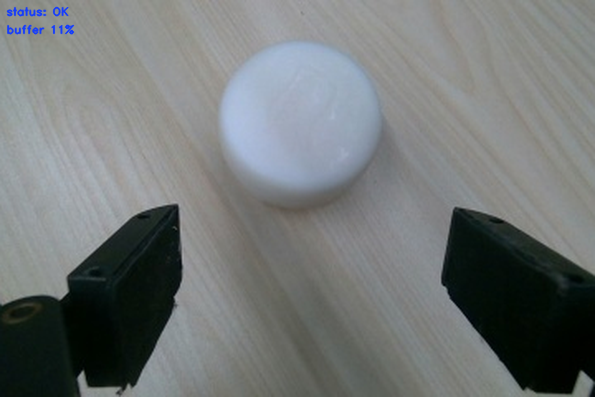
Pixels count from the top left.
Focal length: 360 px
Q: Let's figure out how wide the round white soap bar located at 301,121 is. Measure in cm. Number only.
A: 6.4
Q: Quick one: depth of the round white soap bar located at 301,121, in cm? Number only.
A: 13.5
